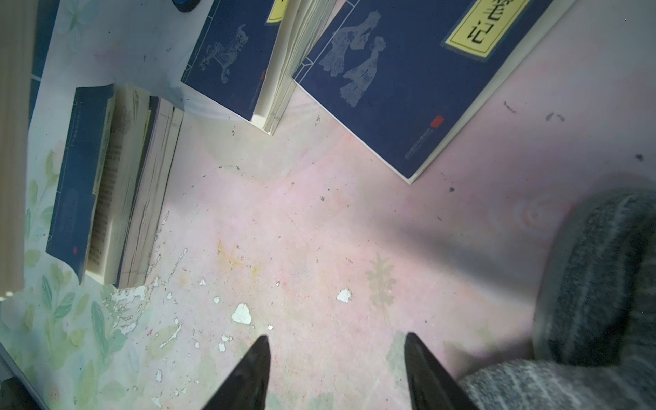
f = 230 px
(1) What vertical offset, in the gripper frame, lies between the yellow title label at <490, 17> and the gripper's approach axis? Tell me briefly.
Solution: Approximately 12.3 cm up.
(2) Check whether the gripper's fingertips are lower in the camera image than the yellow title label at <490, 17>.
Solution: Yes.
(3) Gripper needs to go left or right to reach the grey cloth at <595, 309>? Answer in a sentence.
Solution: It's right for the grey cloth.
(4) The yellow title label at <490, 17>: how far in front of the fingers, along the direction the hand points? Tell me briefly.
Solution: 11.3 cm forward.
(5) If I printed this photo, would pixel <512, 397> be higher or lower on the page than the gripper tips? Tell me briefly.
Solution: In the photo, pixel <512, 397> appears lower than the gripper tips.
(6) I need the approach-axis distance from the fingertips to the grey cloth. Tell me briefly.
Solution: 2.7 cm more.
